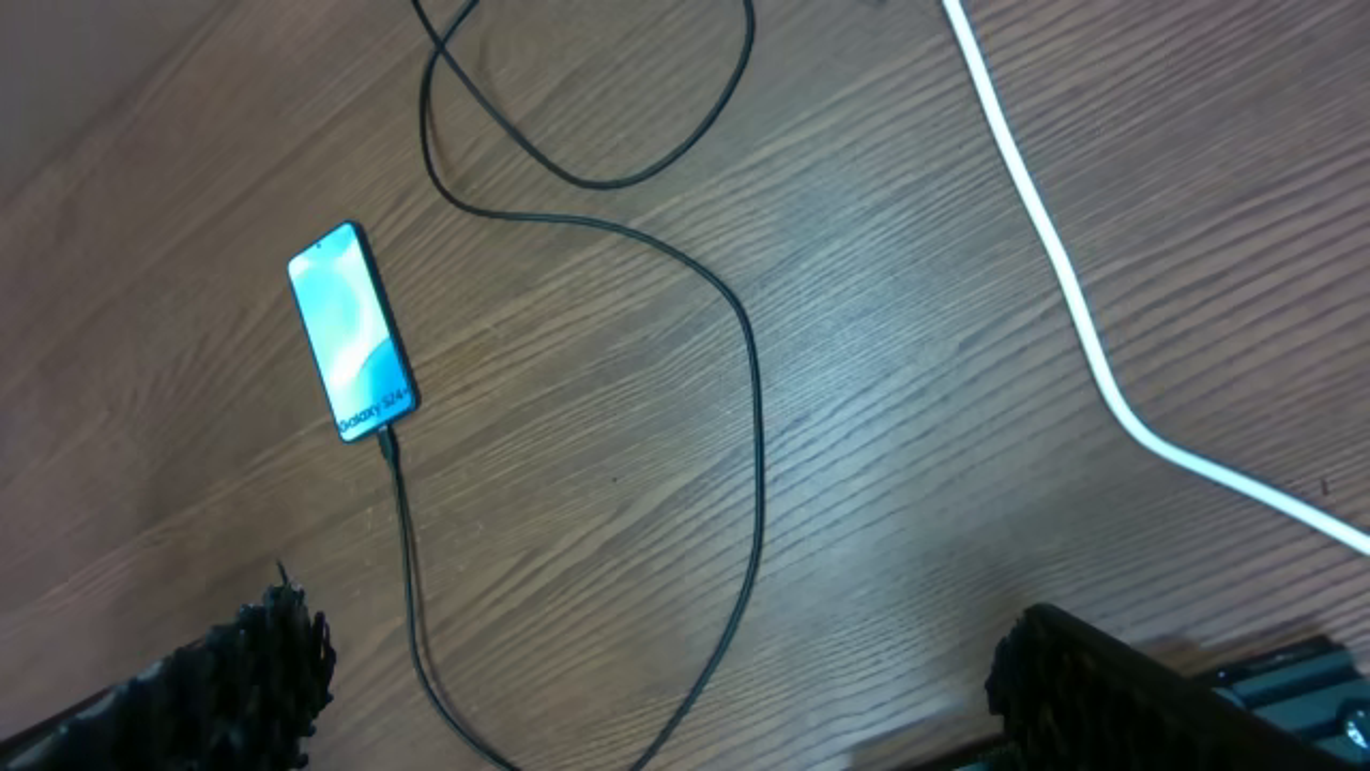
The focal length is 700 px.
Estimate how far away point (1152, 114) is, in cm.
36.1
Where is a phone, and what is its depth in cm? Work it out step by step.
Location: (335, 277)
Edges: (320, 238), (383, 425)
Span in the image = sqrt((383 - 320)**2 + (425 - 238)**2) = 197 px
True span ~ 15.7 cm
Distance = focal length * true span / span in the image = 700 * 15.7 / 197 = 55.8 cm
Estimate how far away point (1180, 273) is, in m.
0.35
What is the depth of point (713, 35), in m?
0.44
